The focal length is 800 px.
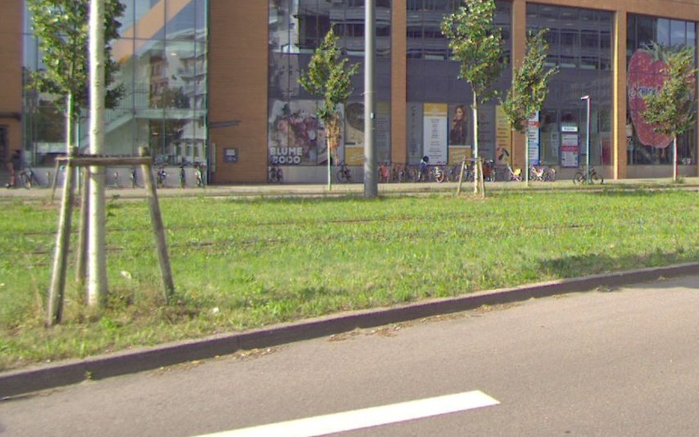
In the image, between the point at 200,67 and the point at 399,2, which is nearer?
the point at 200,67

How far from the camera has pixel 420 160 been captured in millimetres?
44471

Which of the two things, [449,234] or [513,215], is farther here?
[513,215]

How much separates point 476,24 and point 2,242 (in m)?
15.5

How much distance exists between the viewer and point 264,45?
4345 centimetres

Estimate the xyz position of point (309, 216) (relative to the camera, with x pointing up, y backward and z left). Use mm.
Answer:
(43, -16785, 773)

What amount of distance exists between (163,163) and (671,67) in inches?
1060

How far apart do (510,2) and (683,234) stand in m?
37.9

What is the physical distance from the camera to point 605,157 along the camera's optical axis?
49.7 m

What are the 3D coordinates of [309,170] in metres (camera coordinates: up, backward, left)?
(2.56, -44.46, 2.09)

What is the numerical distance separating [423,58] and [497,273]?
128ft

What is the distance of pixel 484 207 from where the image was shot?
1885 cm

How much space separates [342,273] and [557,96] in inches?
1675

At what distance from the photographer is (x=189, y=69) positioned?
3907 centimetres

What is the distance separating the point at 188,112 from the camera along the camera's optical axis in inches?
1579

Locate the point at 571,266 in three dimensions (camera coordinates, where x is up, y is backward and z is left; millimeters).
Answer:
(-473, -7932, -2247)

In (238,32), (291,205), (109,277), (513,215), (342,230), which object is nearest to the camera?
(109,277)

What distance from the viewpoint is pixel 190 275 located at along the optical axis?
338 inches

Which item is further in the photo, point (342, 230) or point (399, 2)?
point (399, 2)

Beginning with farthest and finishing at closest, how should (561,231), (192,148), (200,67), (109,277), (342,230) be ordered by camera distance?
(192,148), (200,67), (342,230), (561,231), (109,277)

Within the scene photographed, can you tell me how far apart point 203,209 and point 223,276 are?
10.5 m

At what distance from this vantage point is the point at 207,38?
42.6m

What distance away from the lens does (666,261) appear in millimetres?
8561
